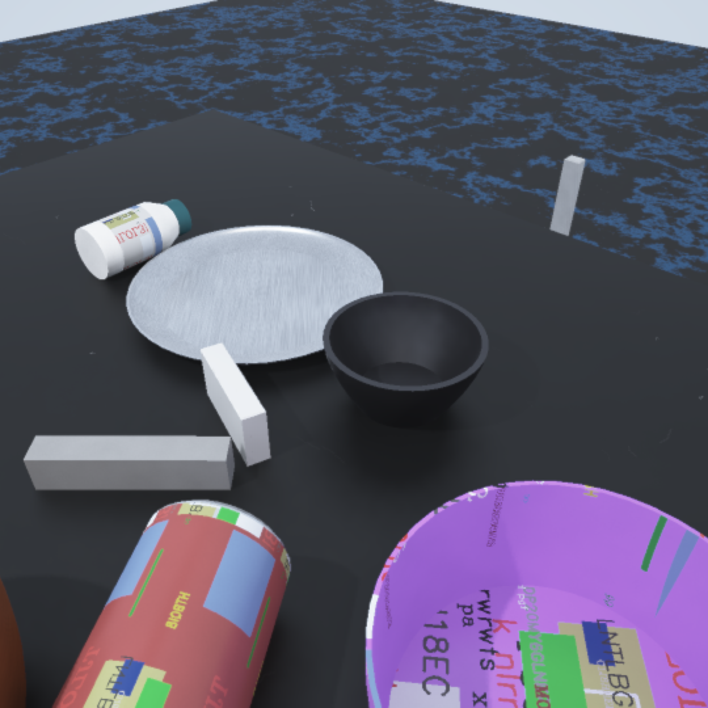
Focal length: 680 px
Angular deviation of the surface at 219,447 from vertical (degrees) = 90
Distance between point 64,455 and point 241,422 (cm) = 9.5
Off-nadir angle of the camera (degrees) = 52
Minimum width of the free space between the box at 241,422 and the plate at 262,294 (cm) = 0.8
